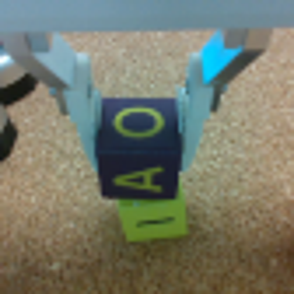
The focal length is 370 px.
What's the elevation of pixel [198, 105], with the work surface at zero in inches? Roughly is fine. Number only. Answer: 3
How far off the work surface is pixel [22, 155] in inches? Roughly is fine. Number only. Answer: 0
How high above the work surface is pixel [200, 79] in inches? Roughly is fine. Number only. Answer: 4
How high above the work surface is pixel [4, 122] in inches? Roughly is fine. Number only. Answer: 1
